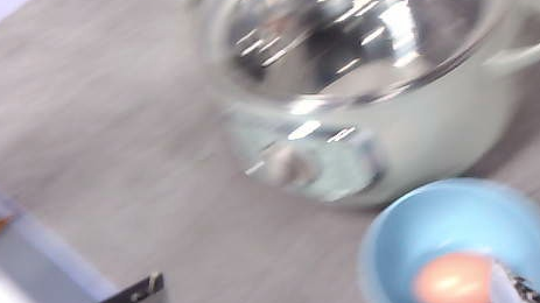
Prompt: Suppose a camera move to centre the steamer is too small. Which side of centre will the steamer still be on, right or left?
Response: Right

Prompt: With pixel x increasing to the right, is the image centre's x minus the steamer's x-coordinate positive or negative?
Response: Negative

